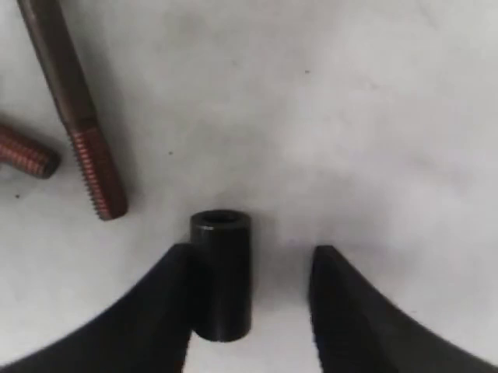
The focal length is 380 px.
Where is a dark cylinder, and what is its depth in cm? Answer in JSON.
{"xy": [220, 232], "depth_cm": 10.2}
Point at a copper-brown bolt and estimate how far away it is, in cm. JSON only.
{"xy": [43, 19], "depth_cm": 9.6}
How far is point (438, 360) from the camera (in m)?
0.063
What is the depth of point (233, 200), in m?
0.116
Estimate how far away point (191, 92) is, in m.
0.110
